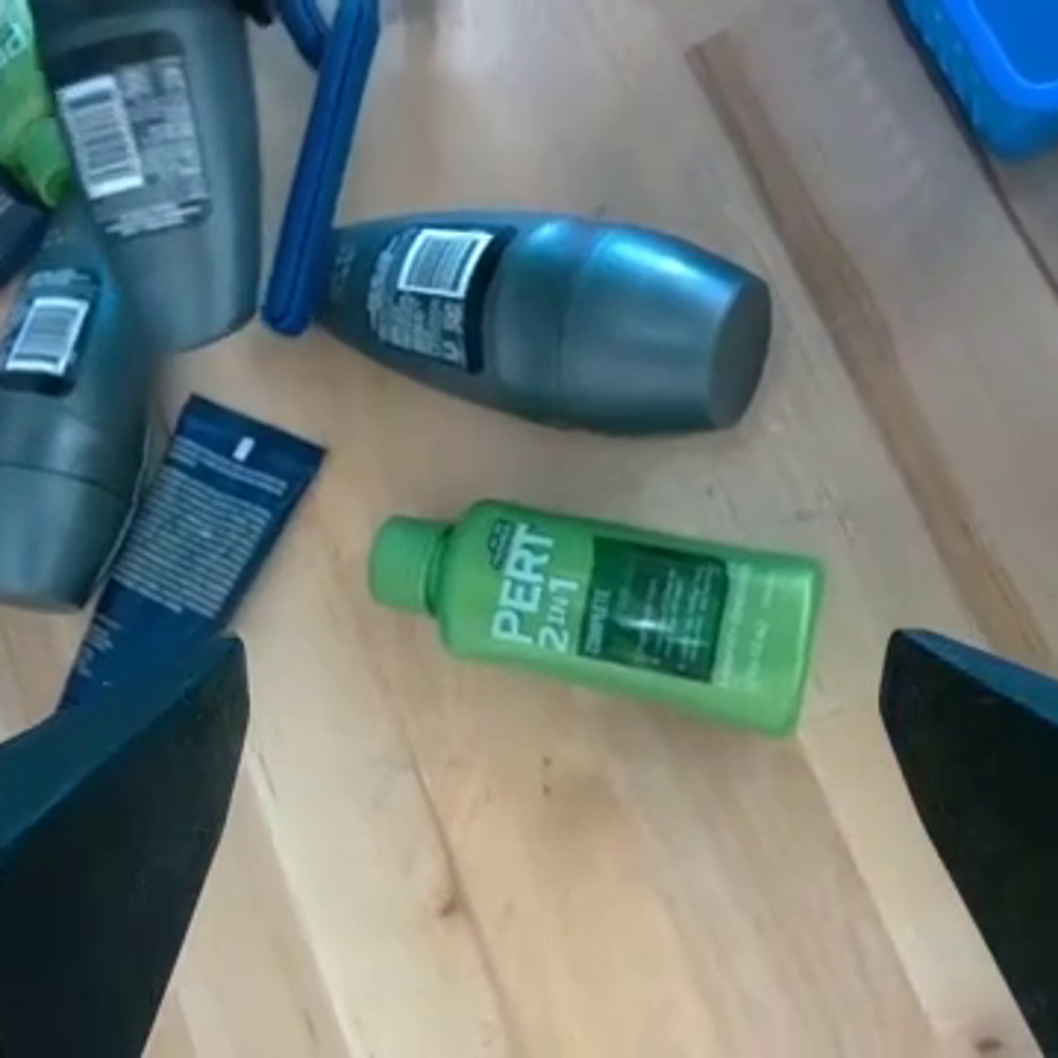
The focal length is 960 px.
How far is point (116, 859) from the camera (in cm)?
7.7
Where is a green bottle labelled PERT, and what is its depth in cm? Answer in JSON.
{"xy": [609, 612], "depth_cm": 19.9}
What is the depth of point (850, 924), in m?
0.208
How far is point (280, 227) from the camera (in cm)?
23.6
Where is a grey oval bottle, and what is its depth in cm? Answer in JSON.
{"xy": [533, 310], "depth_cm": 19.5}
